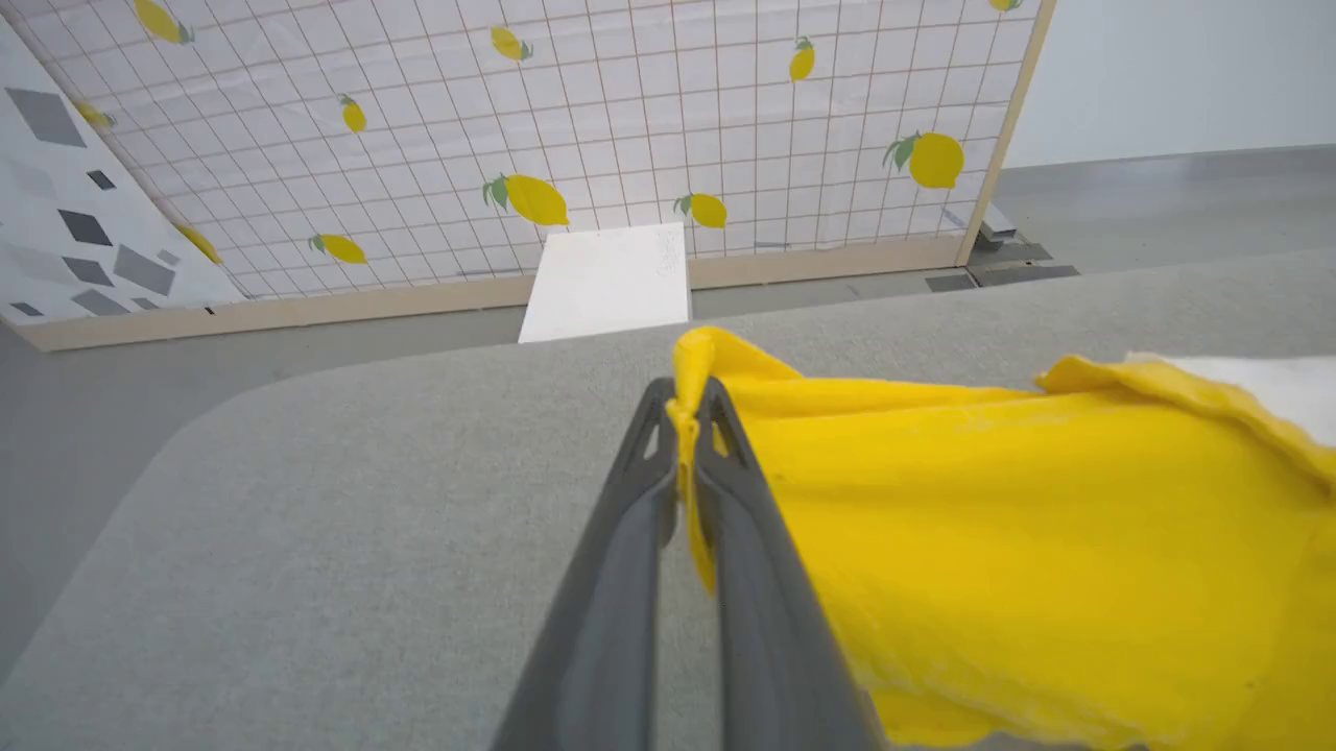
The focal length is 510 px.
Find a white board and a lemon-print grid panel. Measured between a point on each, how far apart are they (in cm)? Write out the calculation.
White board: at (610, 282), depth ~ 71.0 cm
Lemon-print grid panel: at (627, 124), depth ~ 68.2 cm
Gap in the image plane ~ 20.9 cm
Depth gap = 71.0 - 68.2 = 2.8 cm
Total distance = sqrt(gap in the image plane**2 + depth gap**2) = sqrt(20.9**2 + 2.8**2) = 21.1 cm
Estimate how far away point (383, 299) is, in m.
0.889
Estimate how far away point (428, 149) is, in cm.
69.8
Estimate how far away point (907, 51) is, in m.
0.622
